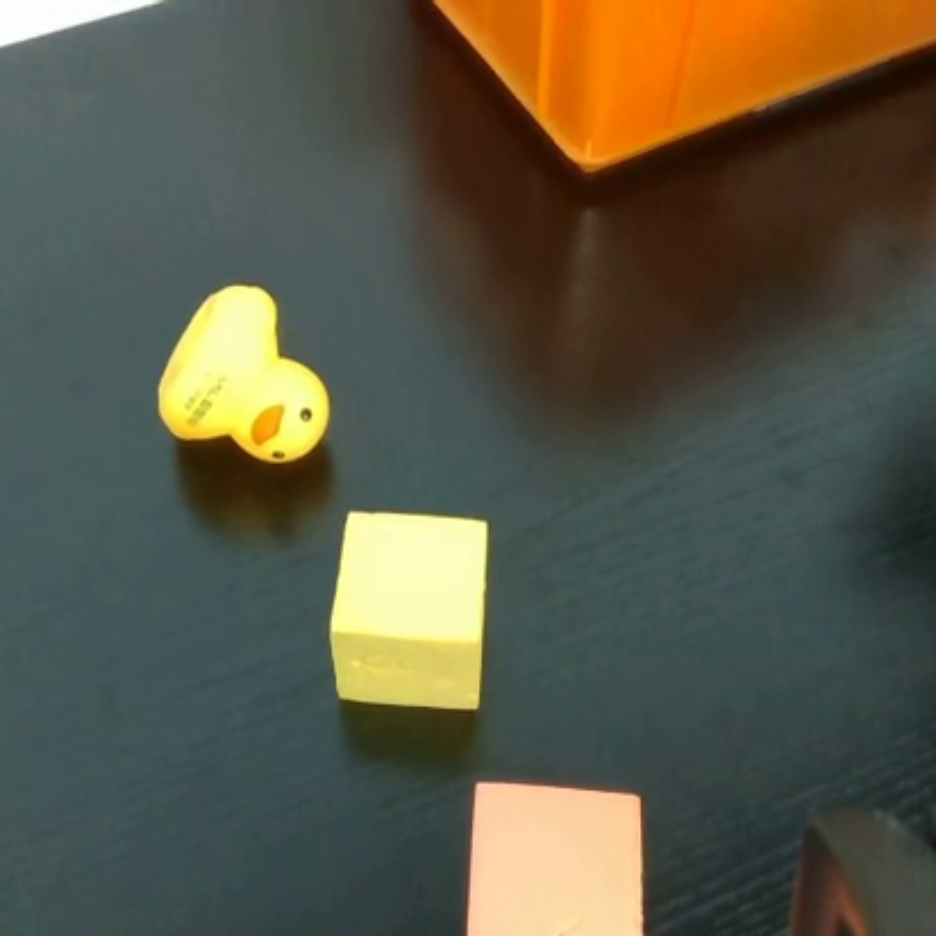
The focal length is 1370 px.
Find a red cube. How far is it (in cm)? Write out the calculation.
Pixel: (555, 893)
Edge pixels: (469, 892), (642, 902)
Size in the image = √((642 - 469)² + (902 - 892)²) = 173 px
Physical size ≈ 3.7 cm
Depth = focal length · physical size / size in the image = 1370 · 3.7 / 173 = 29.3 cm
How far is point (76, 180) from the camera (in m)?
0.502
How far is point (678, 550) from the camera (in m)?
0.396
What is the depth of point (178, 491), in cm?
41.6
